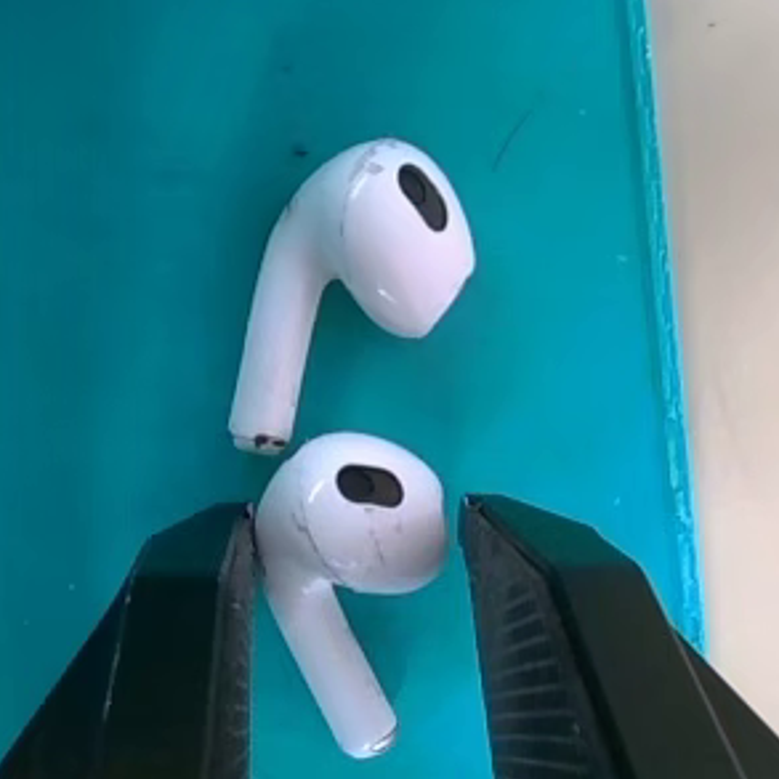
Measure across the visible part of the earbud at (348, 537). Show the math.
Real span ≈ 2.6 cm
Edge pixels: (308, 685), (376, 439)
Span in pixels = √((376 - 308)² + (685 - 439)²) = 255 px
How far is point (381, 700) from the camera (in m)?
0.107
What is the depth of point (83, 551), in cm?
11.4
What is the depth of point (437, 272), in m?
0.106
